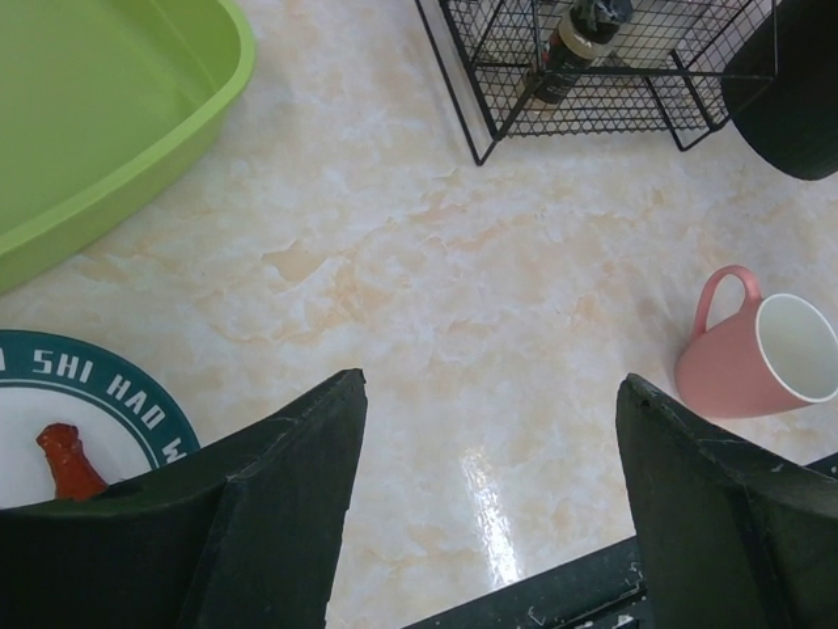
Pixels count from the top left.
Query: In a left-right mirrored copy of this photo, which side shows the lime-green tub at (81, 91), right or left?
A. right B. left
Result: A
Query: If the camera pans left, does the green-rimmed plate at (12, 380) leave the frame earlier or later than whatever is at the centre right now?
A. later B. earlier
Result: A
